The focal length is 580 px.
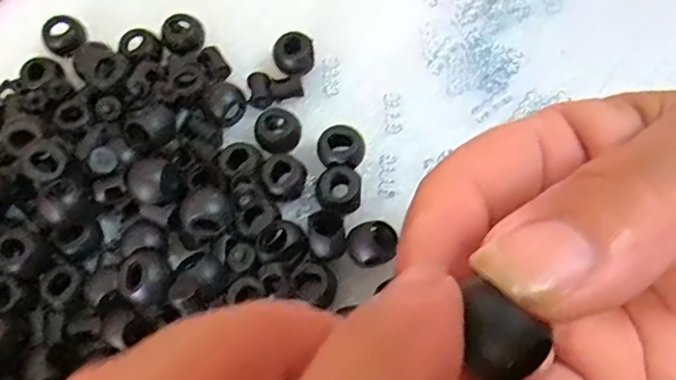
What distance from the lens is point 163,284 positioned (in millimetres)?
198

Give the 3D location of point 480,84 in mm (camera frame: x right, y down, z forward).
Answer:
(56, -42, 229)

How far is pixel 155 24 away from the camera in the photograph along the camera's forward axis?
39.5cm

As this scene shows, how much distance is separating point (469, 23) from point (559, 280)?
0.564ft

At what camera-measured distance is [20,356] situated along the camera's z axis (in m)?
0.195

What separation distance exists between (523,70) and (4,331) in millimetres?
209

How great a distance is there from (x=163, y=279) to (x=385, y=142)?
96 millimetres

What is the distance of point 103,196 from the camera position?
0.211m

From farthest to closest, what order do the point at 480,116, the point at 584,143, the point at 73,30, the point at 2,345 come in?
the point at 73,30 → the point at 480,116 → the point at 2,345 → the point at 584,143

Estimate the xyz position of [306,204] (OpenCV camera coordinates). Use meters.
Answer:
(-0.012, 0.005, 0.215)

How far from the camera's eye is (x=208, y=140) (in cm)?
22.7

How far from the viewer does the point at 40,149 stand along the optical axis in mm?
210

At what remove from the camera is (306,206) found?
0.706ft

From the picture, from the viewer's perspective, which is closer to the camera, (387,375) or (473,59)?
(387,375)

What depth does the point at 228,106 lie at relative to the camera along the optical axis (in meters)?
0.229

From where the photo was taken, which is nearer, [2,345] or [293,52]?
[2,345]

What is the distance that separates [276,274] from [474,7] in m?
0.139

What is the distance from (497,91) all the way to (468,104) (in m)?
0.012

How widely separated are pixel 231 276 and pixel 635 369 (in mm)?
123

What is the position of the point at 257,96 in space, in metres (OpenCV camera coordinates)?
(-0.032, -0.037, 0.233)

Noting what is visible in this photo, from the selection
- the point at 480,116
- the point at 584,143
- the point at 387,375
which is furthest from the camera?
the point at 480,116

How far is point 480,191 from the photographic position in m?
0.122

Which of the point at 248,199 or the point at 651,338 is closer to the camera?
the point at 651,338
